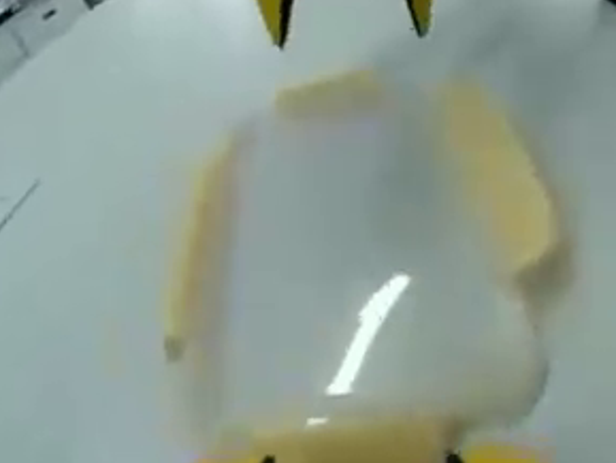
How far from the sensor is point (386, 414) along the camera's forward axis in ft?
0.493

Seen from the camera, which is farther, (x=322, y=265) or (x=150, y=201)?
(x=150, y=201)

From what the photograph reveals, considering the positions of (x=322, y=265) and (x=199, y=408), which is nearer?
(x=199, y=408)

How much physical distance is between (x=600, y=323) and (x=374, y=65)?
23.8cm

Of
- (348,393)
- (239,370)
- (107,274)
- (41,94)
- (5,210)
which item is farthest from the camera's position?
(41,94)

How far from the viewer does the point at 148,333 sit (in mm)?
209

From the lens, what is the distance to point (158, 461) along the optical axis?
0.163m

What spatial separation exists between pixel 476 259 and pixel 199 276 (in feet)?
0.439

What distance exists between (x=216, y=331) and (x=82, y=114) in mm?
352

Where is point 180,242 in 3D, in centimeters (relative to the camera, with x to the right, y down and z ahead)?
(-7.1, 0.6, 24.4)

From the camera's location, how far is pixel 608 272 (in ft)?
0.518

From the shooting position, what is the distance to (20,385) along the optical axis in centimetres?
21.2

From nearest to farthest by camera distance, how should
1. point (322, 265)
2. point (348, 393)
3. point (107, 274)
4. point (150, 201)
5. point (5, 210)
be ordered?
point (348, 393) → point (322, 265) → point (107, 274) → point (150, 201) → point (5, 210)

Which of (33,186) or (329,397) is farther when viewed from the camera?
(33,186)

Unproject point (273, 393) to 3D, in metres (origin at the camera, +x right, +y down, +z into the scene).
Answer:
(-0.014, 0.064, 0.170)

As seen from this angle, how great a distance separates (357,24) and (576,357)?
0.330 metres

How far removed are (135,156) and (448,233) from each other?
0.242 m

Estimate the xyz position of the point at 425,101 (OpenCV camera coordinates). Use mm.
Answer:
(72, -82, 265)

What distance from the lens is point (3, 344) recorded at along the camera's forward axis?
0.238 m

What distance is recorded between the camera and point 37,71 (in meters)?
0.681

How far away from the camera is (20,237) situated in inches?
12.25

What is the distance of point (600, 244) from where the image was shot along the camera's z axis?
0.549 ft

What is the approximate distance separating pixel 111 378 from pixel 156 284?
0.182 ft
